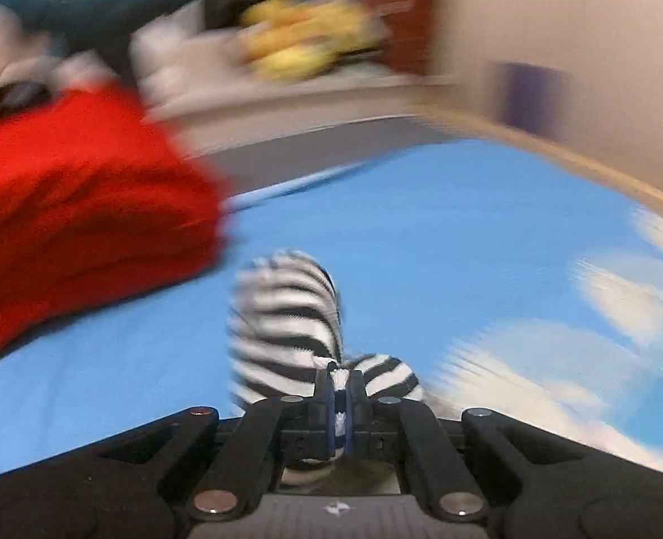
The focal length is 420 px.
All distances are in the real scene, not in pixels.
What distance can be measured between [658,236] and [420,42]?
913 millimetres

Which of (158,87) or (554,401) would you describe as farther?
(158,87)

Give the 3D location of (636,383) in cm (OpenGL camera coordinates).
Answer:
(33.2, -12.3, -35.5)

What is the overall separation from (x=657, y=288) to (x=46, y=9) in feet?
3.23

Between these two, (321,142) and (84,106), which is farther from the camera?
(321,142)

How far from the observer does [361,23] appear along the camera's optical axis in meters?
1.10

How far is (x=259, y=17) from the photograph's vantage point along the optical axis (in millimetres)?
1108

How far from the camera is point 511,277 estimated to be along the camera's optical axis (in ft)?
1.73

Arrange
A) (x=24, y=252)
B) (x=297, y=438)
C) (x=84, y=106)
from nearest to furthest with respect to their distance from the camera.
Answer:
(x=297, y=438)
(x=24, y=252)
(x=84, y=106)

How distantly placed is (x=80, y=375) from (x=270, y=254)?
303 mm

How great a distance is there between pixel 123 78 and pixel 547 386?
0.69 metres

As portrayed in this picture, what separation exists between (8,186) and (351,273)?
41.9cm

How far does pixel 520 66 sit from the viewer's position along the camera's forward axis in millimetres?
1094

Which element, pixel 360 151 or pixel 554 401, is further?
pixel 360 151

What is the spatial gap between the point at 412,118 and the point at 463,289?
0.89 metres

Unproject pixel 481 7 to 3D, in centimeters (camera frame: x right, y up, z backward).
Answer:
(50.1, 88.9, -114.7)

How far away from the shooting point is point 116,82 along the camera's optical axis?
52.9 centimetres

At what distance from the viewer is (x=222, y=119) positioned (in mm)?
958

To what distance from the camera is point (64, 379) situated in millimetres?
381

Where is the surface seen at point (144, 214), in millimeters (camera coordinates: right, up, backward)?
(-200, 59, -415)

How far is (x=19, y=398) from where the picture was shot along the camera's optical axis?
0.35m

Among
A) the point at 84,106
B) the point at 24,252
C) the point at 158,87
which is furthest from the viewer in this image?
the point at 158,87

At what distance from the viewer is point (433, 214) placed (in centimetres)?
68.1
